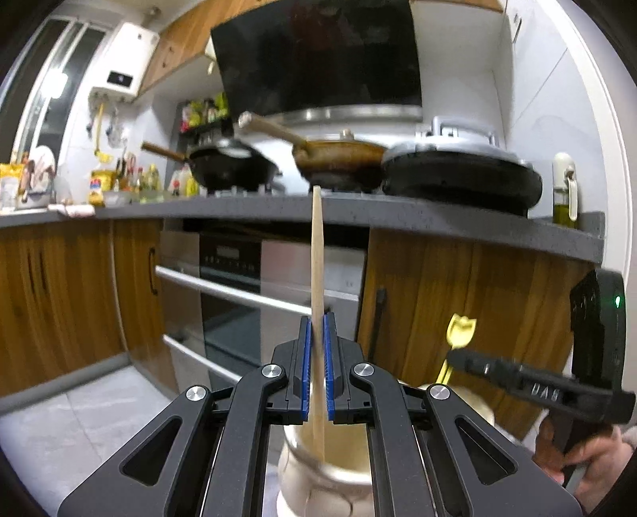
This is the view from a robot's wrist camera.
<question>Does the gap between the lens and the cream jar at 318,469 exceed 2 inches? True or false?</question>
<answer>True.</answer>
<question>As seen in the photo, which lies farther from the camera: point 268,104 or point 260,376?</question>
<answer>Point 268,104.</answer>
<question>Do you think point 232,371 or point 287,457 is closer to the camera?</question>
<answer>Point 287,457.</answer>
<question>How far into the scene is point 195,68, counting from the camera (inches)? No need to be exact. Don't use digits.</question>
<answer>Thirty-two inches.</answer>
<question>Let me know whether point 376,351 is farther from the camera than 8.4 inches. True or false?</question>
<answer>True.</answer>
